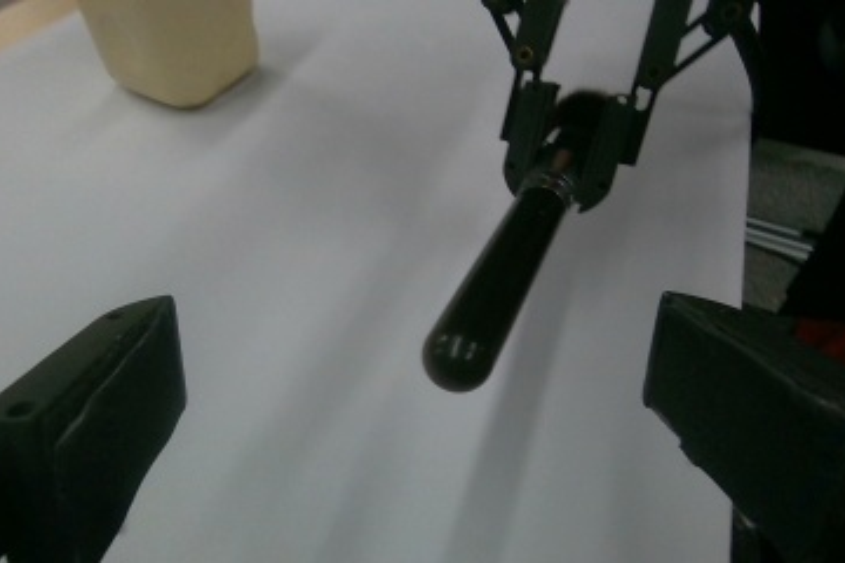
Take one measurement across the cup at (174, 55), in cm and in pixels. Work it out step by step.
True span ≈ 9.6 cm
Edges: (99, 55), (257, 55)
Apparent span = 257 − 99 = 158 px
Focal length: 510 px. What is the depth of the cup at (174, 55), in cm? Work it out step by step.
Depth = focal length × true span / apparent span = 510 × 9.6 / 158 = 31.0 cm
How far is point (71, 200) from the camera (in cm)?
27.3
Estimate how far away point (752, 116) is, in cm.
33.9
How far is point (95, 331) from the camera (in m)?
0.078
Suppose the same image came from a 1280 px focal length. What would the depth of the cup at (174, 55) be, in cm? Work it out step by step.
Depth = focal length × true span / apparent span = 1280 × 9.6 / 158 = 77.8 cm
